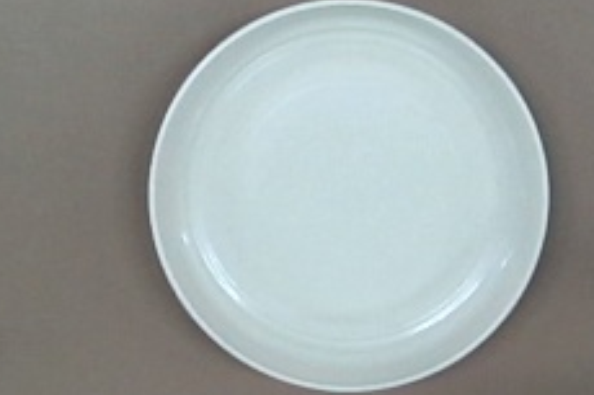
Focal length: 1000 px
For the beige plate at (352, 192), the width is 7.8 inches.
The beige plate at (352, 192) has a depth from the camera of 20.3 inches.
